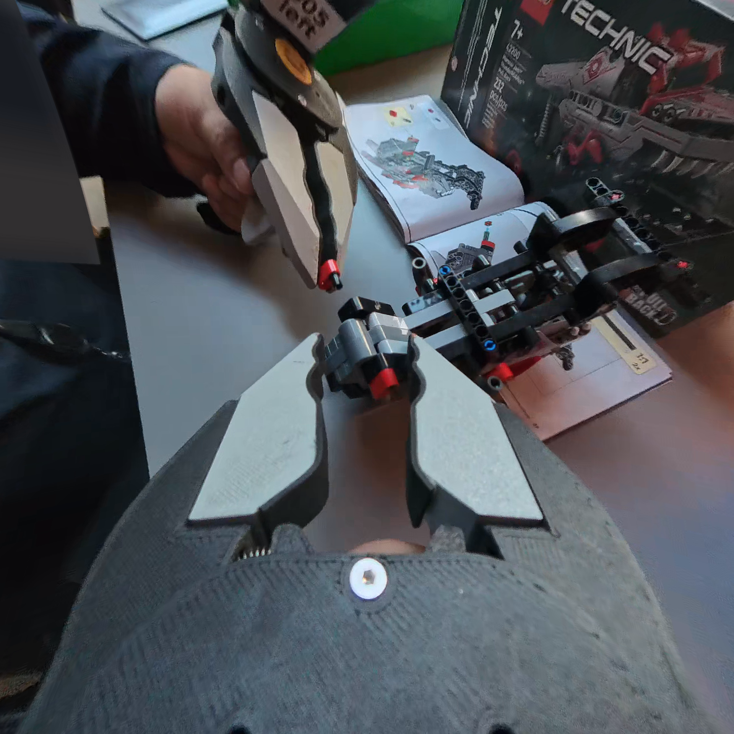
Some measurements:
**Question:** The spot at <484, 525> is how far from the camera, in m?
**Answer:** 0.062 metres.

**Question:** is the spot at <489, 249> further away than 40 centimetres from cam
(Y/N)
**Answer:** N.

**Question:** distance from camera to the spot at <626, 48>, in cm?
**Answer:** 18.9 centimetres.

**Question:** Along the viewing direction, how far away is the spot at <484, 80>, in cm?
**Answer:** 28.8 centimetres.

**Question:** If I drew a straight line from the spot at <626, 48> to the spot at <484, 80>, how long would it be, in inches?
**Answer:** 5.2 inches.

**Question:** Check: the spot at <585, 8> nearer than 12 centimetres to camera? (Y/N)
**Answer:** N.

